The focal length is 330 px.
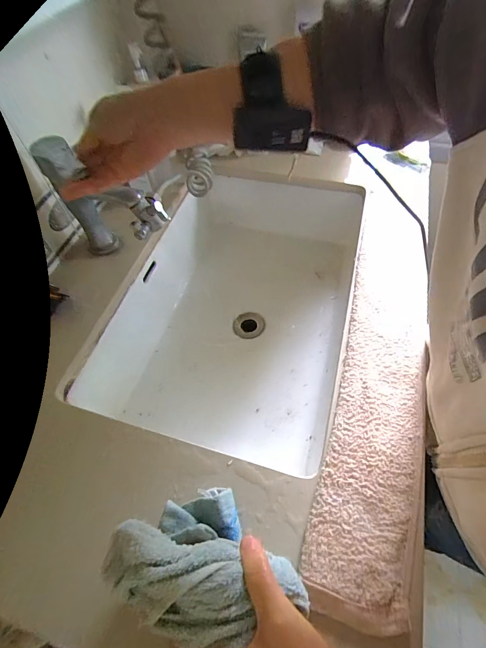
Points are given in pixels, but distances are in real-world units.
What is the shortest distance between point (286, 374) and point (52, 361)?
14.09 inches

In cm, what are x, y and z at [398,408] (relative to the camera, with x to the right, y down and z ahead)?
(17.7, 9.6, 37.3)

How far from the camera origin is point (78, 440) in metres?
0.388

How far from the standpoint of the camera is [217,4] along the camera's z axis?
2.113 feet

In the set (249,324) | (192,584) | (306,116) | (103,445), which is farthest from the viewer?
(249,324)

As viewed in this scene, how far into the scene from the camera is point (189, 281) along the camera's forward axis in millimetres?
646

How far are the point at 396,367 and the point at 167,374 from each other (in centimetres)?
36.4

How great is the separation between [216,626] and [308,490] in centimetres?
14.5

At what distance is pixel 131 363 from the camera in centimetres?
56.4

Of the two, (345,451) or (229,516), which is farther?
(345,451)

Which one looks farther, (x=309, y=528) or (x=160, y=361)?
(x=160, y=361)

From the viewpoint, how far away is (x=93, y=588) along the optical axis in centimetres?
29.7

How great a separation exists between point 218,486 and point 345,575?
0.139 m

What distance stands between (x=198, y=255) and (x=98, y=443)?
1.323ft

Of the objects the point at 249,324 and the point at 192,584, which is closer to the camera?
the point at 192,584

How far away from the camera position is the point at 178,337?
0.611 m

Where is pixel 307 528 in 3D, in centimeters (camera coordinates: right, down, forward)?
(6.2, 19.7, 31.5)

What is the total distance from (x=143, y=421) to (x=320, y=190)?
0.522 meters

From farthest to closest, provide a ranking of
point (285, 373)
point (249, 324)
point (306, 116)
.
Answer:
point (249, 324)
point (285, 373)
point (306, 116)

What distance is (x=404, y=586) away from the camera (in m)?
0.293

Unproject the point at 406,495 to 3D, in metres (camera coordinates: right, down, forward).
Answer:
(0.163, 0.171, 0.326)

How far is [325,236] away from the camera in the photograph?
0.698 m

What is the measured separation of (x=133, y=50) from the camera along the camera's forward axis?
1.717ft
